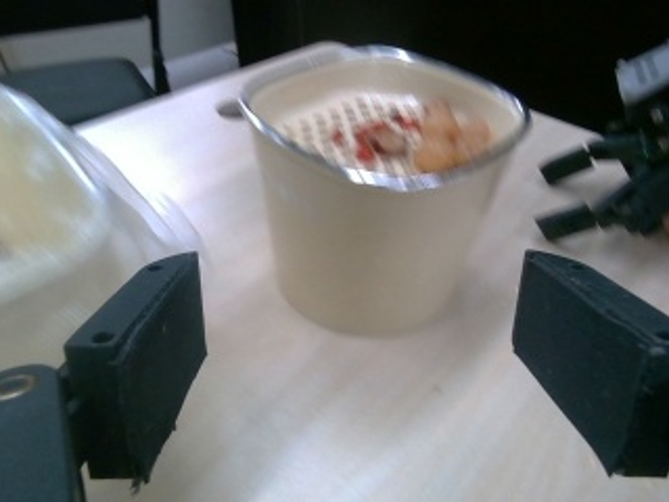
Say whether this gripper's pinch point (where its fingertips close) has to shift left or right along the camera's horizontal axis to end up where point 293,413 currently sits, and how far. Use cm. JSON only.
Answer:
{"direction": "left", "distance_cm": 2.8}

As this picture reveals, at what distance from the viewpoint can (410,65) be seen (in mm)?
312

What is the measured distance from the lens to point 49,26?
85.3 centimetres

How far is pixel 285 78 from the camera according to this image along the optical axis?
29.3cm

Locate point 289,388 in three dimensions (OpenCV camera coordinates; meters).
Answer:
(-0.027, 0.081, 0.268)

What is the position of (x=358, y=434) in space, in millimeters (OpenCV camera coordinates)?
(13, 101, 250)

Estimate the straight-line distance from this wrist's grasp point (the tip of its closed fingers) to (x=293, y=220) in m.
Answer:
0.14

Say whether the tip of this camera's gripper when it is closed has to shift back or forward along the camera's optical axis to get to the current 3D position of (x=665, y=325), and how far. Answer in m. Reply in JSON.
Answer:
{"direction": "back", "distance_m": 0.043}

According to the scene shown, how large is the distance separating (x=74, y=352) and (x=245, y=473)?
0.643ft

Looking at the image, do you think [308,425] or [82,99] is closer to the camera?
[308,425]

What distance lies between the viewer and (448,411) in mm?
263

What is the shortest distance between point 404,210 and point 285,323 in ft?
0.41

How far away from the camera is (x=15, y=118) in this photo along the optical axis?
0.21 metres

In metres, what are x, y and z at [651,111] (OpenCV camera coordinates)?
(0.215, -0.095, 0.316)

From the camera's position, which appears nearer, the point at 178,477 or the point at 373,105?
the point at 178,477

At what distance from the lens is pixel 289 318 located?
30.5 cm

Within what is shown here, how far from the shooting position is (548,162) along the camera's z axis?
0.43m

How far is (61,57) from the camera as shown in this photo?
148.1 cm

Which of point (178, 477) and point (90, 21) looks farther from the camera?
point (90, 21)

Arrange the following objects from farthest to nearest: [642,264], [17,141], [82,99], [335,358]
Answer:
[82,99]
[642,264]
[335,358]
[17,141]

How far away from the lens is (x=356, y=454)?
241mm

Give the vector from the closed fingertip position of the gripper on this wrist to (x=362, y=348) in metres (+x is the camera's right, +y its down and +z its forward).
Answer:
(0.013, 0.055, 0.178)

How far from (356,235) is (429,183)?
48 mm

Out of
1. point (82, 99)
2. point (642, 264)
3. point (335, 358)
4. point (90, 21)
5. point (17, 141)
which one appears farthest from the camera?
point (82, 99)

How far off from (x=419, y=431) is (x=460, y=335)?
0.07 metres

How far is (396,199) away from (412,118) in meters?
0.11

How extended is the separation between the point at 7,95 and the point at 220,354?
0.18 m
